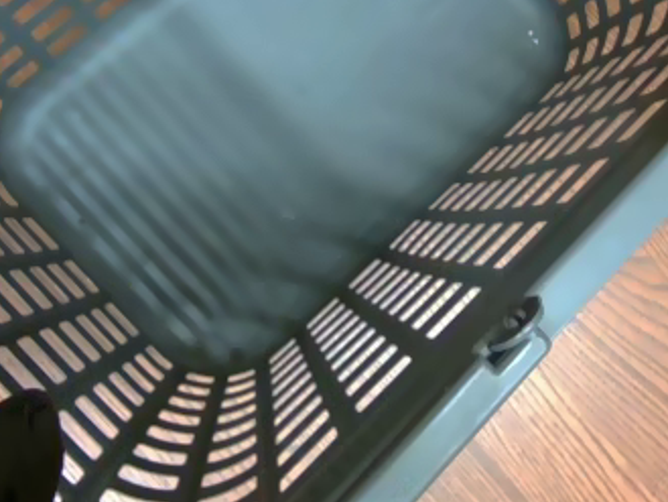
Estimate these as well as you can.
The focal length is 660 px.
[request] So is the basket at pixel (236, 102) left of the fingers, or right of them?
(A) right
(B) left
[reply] B
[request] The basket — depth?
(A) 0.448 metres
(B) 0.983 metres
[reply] A
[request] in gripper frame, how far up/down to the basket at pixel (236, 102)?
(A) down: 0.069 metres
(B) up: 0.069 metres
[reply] A
